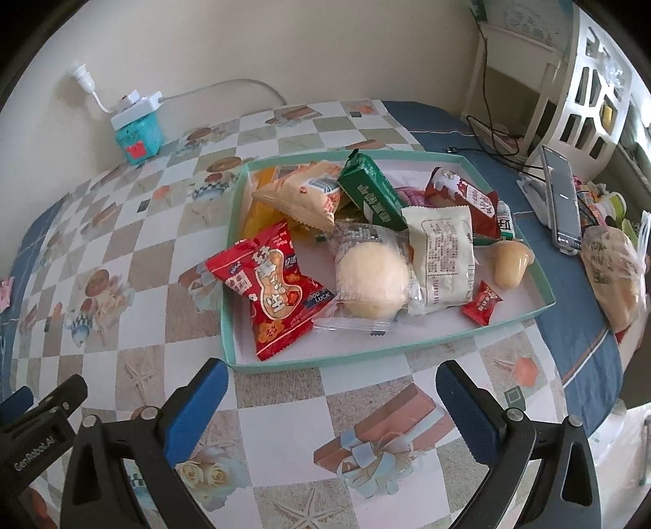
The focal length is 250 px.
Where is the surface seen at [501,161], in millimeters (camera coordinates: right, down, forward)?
(322, -235, 343)

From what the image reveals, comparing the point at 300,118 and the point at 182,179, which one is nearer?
the point at 182,179

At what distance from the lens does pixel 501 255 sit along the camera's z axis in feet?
0.656

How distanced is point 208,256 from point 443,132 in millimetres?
453

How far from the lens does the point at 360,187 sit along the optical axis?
7.16 inches

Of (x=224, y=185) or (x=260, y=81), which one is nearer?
(x=224, y=185)

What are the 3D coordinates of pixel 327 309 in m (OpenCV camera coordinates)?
(-0.001, 0.015, 0.168)

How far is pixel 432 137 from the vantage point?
1.180 feet

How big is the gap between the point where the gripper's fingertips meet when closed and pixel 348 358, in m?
0.047

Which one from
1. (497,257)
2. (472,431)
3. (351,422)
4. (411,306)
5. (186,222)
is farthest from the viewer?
(186,222)

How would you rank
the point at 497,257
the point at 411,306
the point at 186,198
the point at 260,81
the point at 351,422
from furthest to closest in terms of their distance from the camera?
the point at 260,81, the point at 186,198, the point at 497,257, the point at 411,306, the point at 351,422

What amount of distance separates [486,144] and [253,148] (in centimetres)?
44.5

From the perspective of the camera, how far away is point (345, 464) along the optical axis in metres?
0.140

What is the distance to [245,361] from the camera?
17.7cm

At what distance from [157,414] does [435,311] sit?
0.666ft

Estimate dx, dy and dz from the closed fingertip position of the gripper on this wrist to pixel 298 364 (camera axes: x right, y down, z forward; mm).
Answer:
(-22, 15, 32)

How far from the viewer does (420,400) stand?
0.164 meters

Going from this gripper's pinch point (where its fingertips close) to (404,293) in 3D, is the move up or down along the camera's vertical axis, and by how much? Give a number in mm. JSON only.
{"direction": "up", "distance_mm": 32}

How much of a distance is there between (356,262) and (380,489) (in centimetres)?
16.3

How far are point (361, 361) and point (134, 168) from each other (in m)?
0.531

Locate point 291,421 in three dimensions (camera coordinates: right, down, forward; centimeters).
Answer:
(-2.7, 9.5, 15.8)

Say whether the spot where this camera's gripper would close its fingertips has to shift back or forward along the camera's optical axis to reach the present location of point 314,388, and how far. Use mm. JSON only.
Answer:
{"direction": "forward", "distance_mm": 42}

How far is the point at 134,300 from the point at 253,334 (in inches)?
5.87

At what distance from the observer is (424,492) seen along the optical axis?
12.4cm

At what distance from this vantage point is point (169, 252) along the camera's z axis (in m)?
0.234

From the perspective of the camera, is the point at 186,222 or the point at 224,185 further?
the point at 224,185

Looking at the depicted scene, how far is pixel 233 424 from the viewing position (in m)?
0.155
